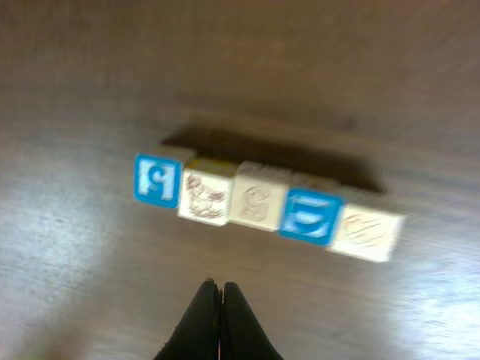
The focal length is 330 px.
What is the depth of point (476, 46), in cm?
16.3
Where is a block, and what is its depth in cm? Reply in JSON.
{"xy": [208, 174], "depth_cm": 18.6}
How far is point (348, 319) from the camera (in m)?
0.225
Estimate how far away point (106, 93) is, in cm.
22.0
